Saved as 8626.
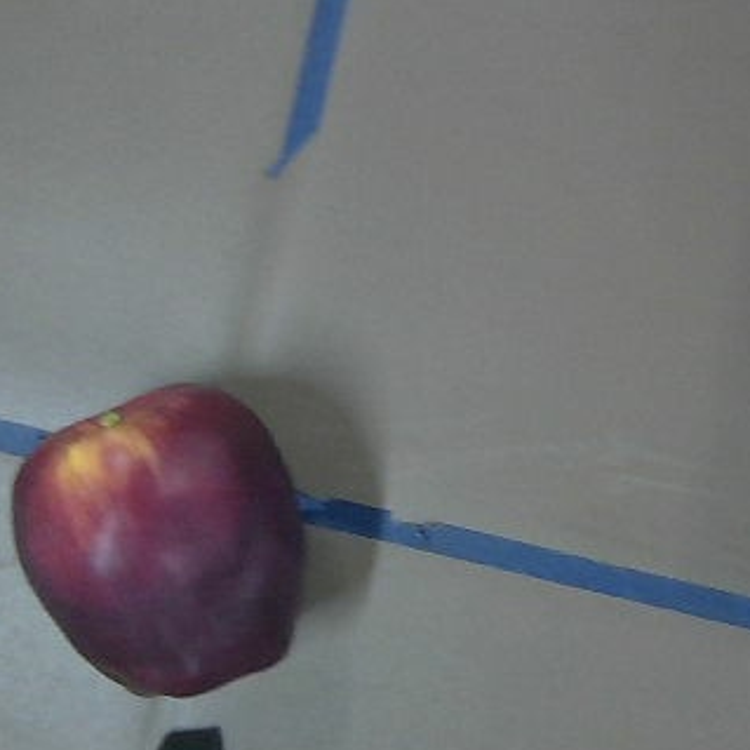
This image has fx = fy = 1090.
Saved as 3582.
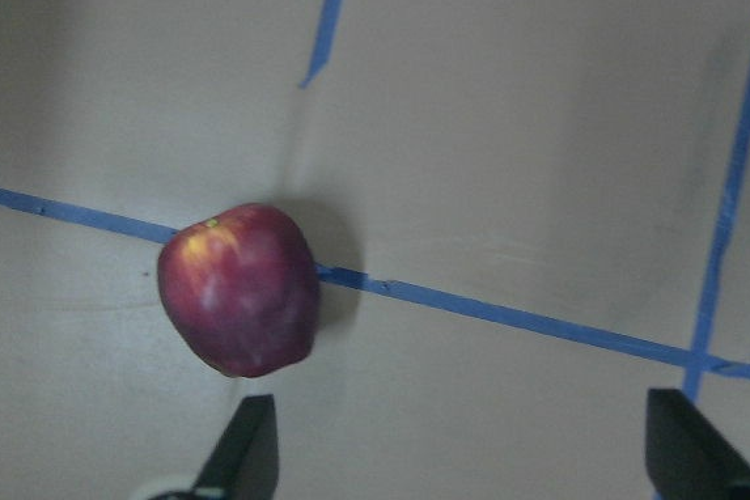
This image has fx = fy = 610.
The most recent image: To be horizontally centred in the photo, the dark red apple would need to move right.
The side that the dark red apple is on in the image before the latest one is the left.
